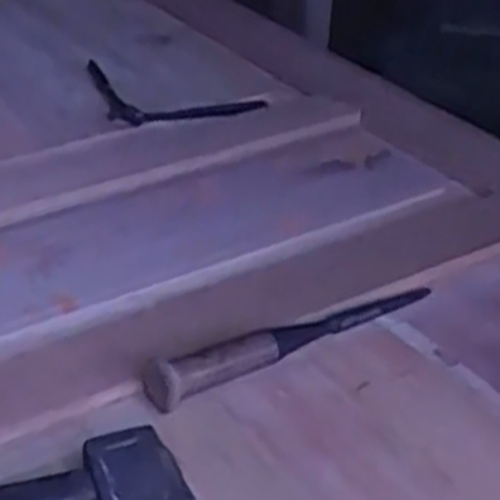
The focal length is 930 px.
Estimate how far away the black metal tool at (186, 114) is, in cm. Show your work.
Edge pixels: (86, 66), (264, 107)
Actual size parallel to the image plane ≈ 25.8 cm
Size in pixels = √((264 − 86)² + (107 − 66)²) = 183 px
Distance from the camera = focal length × actual size / size in pixels = 930 × 25.8 / 183 = 131.1 cm
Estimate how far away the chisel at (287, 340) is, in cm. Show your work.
Edge pixels: (155, 406), (424, 287)
Actual size parallel to the image plane ≈ 27.7 cm
Size in pixels = √((424 − 155)² + (406 − 287)²) = 294 px
Distance from the camera = focal length × actual size / size in pixels = 930 × 27.7 / 294 = 87.6 cm
